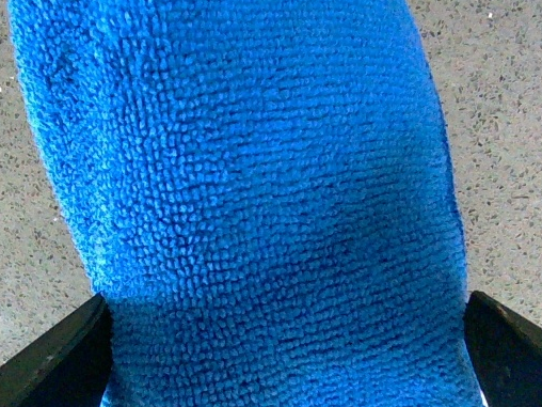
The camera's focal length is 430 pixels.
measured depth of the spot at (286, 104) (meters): 0.086
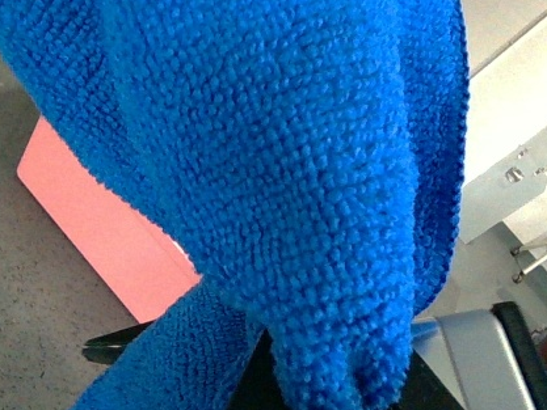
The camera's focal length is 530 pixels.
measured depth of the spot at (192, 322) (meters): 0.127
